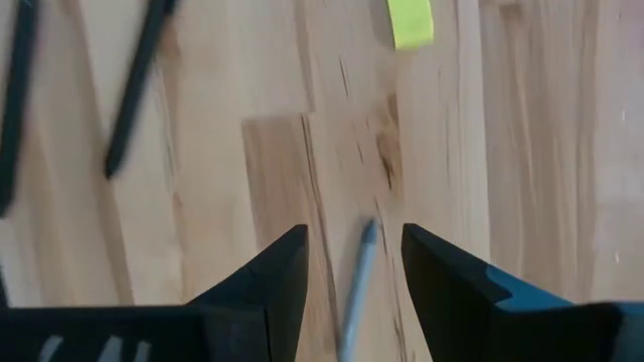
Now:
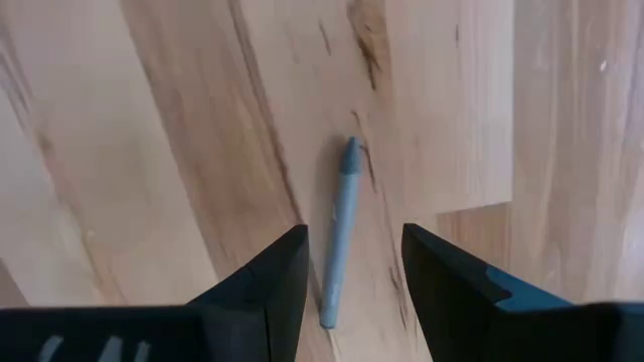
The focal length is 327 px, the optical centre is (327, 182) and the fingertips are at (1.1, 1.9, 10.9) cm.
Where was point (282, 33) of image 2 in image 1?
[333, 148]
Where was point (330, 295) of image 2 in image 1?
[347, 335]
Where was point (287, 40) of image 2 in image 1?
[336, 153]
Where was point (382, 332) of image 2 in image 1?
out of view
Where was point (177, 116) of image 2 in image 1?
[260, 191]
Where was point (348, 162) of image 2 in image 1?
[368, 234]
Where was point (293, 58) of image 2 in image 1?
[338, 164]
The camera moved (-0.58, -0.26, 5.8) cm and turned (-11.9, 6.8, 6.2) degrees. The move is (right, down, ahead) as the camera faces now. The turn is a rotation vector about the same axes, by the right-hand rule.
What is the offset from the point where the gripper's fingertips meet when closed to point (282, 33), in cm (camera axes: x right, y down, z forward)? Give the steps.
Match in image 1: (333, 148)
Lens distortion: small
With the camera's turn undone = (333, 148) rotated by (11.9, -6.8, -6.2) degrees = (286, 78)
Shift in y = 78 - 33 = 45 px
Pixels from centre = 78 - 182 = -104 px
Depth = (focal length * move down - pixels from centre * move ahead) / shift = (327 * (-0.26) - (-104) * 5.8) / 45 = (-85.02 - (-603.2)) / 45 = 518.18 / 45 = 11.5 cm
Right of the camera = (x - centre x) * depth / focal length = (282 - 327) * 11.5 / 327 = -1.6 cm
Down from the camera = (y - centre y) * depth / focal length = (33 - 182) * 11.5 / 327 = -5.2 cm
Offset = (right, down, depth) - fingertips = (-1.6, -5.2, 11.5) - (1.1, 1.9, 10.9) = (-2.7, -7.1, 0.6) cm
Between the fingers? no
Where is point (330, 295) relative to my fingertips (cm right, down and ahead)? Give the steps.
Match in image 1: (347, 335)
Lens distortion: small
With the camera's turn undone = (347, 335) rotated by (11.9, -6.8, -6.2) degrees = (320, 258)
Shift in y = 258 - 295 = -37 px
Pixels from centre = 258 - 182 = 76 px
Depth = (focal length * move down - pixels from centre * move ahead) / shift = (327 * (-0.26) - 76 * 5.8) / (-37) = (-85.02 - 440.8) / (-37) = -525.82 / (-37) = 14.2 cm
Right of the camera = (x - centre x) * depth / focal length = (330 - 327) * 14.2 / 327 = 0.1 cm
Down from the camera = (y - centre y) * depth / focal length = (295 - 182) * 14.2 / 327 = 4.9 cm
Offset = (right, down, depth) - fingertips = (0.1, 4.9, 14.2) - (1.1, 1.9, 10.9) = (-1.0, 3.0, 3.3) cm
Between the fingers? no
